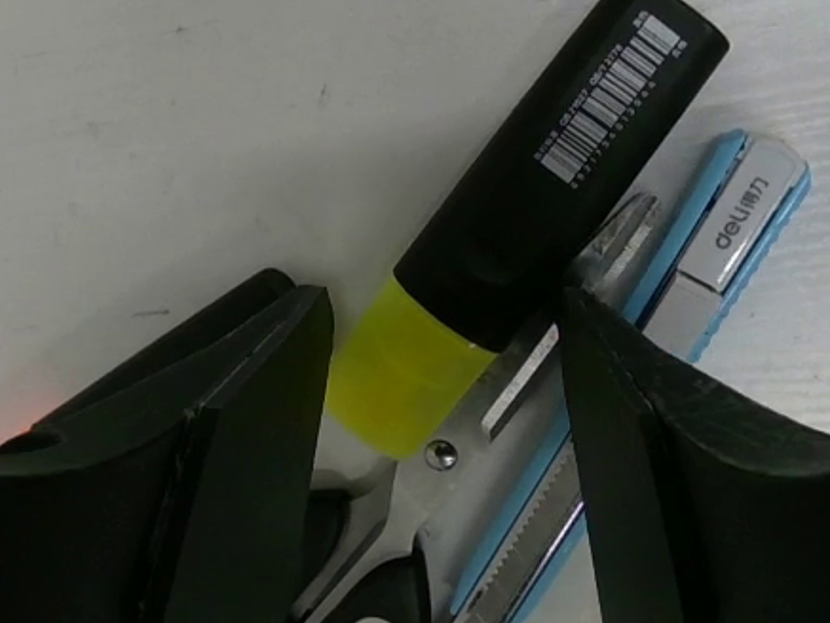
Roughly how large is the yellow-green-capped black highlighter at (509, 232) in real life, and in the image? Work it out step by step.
True span ~ 10.3 cm
Edges: (357, 434), (683, 3)
Span in pixels = sqrt((683 - 357)**2 + (434 - 3)**2) = 540 px
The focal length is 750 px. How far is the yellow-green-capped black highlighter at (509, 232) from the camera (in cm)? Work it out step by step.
Depth = focal length * true span / span in pixels = 750 * 10.3 / 540 = 14.3 cm
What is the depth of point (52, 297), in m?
0.18
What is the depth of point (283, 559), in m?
0.11
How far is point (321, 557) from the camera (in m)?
0.17
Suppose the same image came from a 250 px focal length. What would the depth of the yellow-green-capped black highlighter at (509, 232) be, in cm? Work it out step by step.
Depth = focal length * true span / span in pixels = 250 * 10.3 / 540 = 4.8 cm
